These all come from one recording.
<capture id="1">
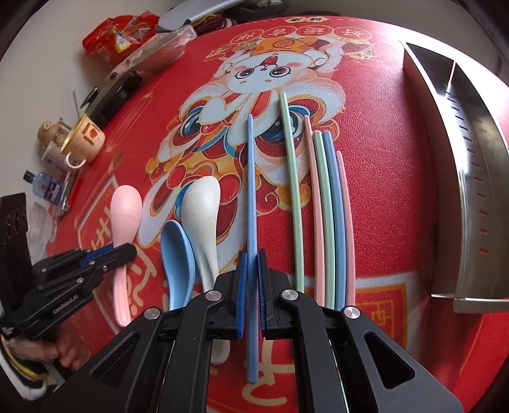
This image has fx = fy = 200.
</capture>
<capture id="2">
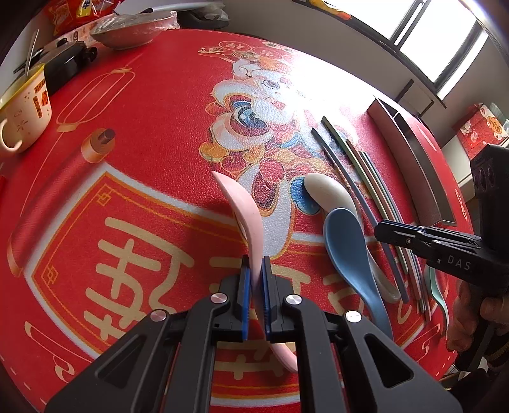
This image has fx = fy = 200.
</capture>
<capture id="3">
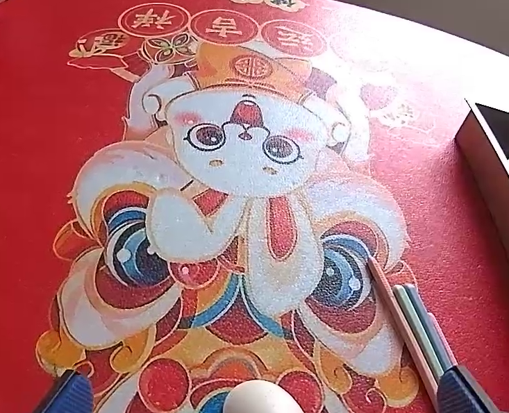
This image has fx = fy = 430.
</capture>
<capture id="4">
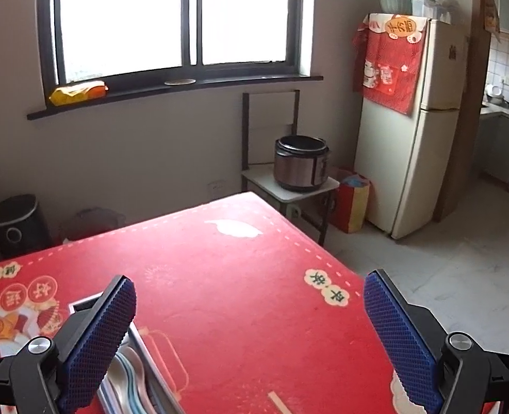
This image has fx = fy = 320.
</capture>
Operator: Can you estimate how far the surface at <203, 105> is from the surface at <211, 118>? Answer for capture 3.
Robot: 0.7 inches.
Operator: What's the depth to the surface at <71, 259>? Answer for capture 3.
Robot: 8.6 inches.
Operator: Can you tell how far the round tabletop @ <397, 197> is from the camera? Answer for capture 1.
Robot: 4.3 inches.
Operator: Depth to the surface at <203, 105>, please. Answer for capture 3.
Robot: 12.6 inches.
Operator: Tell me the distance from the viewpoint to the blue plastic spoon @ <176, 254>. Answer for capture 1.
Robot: 5.4 inches.
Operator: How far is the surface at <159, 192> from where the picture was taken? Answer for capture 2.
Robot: 5.3 inches.
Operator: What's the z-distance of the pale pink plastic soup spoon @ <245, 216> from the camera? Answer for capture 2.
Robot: 4.5 inches.
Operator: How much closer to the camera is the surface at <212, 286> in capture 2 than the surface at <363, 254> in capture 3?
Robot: 5.3 inches.
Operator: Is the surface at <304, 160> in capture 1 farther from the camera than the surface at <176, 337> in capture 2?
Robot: Yes.
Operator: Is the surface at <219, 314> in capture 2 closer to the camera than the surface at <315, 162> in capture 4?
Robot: Yes.
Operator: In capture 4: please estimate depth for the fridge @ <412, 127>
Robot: 62.3 inches.
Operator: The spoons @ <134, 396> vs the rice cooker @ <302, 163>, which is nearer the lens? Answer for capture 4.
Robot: The spoons.
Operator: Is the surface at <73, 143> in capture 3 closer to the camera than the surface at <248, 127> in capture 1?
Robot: No.
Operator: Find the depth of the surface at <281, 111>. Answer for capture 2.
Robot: 8.6 inches.
